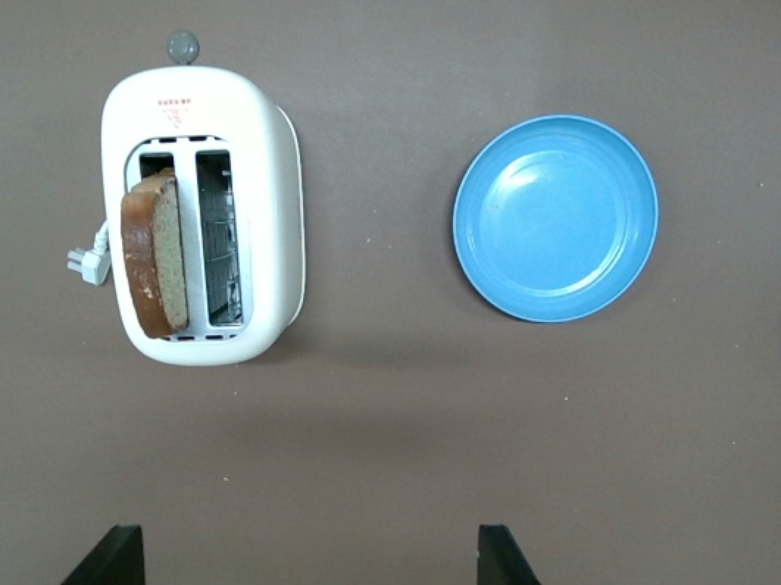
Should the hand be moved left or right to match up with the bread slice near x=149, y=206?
left
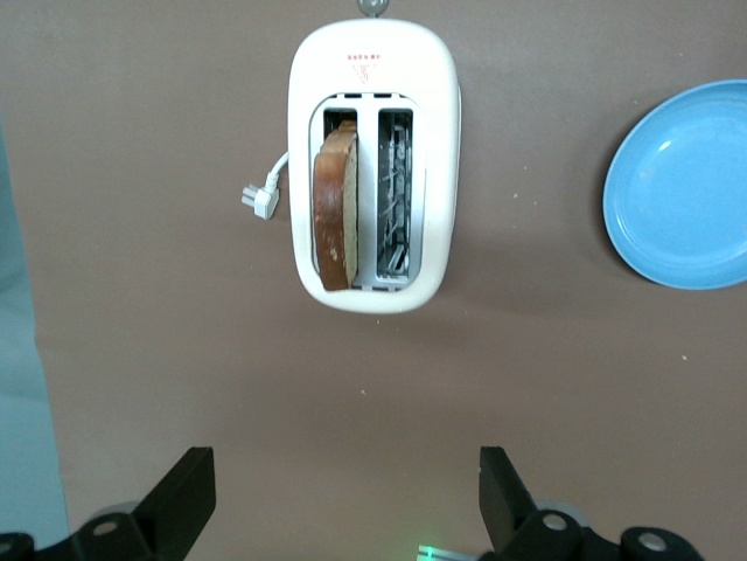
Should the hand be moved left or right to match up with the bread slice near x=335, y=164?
left
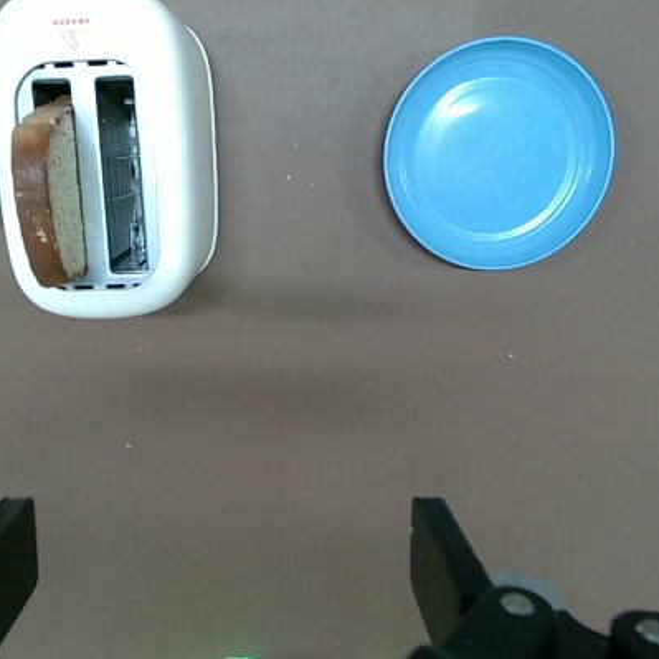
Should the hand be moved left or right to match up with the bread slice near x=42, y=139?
left
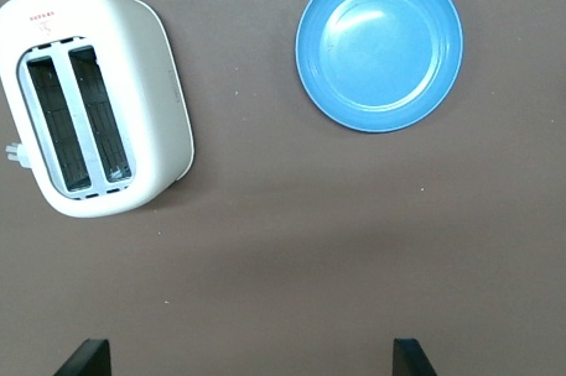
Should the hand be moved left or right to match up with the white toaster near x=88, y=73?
left
